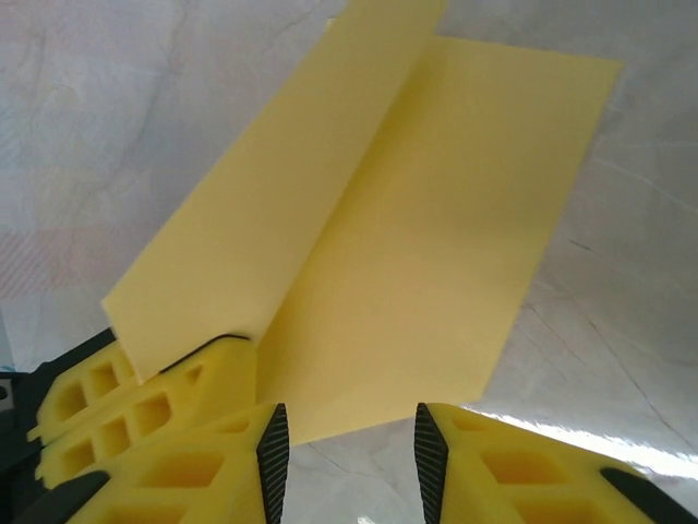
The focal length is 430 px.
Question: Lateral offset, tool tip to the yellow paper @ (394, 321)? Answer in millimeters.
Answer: Right by 15mm.

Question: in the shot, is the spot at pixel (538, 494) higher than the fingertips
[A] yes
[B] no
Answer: B

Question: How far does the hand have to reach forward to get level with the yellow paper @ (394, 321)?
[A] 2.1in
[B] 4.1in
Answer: A

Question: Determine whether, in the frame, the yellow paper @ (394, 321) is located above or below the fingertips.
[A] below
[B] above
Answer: B

